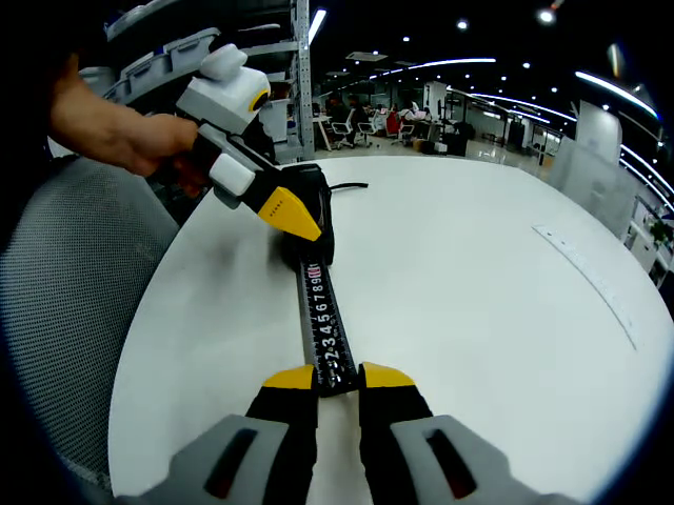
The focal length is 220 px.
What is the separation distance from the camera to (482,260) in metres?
0.215

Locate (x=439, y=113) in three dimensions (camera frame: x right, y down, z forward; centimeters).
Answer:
(236.1, -356.1, 412.8)

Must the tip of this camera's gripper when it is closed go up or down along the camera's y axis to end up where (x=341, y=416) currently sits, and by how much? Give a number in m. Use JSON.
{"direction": "down", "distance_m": 0.029}

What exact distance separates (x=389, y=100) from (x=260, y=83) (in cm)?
617.3

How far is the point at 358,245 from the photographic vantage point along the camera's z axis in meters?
0.239

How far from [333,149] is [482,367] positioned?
14.130 feet

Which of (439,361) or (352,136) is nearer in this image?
(439,361)

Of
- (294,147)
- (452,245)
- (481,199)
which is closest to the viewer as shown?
(452,245)

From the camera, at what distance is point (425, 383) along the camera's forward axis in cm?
12.1

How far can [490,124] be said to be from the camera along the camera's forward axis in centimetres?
395.7

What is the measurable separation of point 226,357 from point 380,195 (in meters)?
0.313

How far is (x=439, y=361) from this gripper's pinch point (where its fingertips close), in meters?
0.064

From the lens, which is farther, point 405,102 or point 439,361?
point 405,102

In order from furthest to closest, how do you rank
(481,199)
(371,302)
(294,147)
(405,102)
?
(405,102)
(294,147)
(481,199)
(371,302)

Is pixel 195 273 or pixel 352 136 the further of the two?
pixel 352 136

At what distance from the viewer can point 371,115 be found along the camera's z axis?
4.261m

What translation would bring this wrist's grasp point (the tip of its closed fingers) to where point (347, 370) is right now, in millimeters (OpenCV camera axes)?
(-1, -1, -14)

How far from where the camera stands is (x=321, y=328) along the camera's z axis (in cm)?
14.3

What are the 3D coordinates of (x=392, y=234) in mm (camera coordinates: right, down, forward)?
(59, -31, 256)

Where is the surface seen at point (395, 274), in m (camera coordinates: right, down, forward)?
(0.050, 0.013, 0.203)

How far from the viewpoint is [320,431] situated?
0.100 meters

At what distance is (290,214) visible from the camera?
0.533 feet

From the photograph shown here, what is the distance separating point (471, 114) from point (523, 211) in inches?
232.63

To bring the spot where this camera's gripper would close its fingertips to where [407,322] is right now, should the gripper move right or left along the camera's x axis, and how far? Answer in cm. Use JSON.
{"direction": "right", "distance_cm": 4.6}

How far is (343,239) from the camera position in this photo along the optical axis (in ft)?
0.818

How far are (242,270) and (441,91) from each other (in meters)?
6.372

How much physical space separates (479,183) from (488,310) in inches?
16.05
